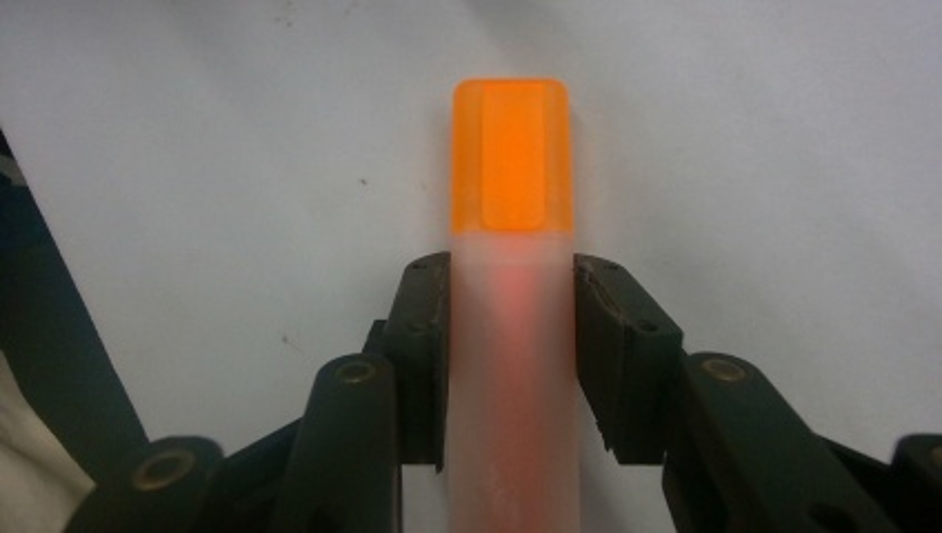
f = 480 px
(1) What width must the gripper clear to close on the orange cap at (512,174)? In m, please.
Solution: Approx. 0.022 m.
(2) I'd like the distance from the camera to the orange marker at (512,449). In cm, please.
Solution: Approx. 8.3 cm.
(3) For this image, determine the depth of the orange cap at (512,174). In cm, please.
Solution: Approx. 9.1 cm.
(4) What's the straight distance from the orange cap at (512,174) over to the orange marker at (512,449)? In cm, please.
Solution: Approx. 4.9 cm.
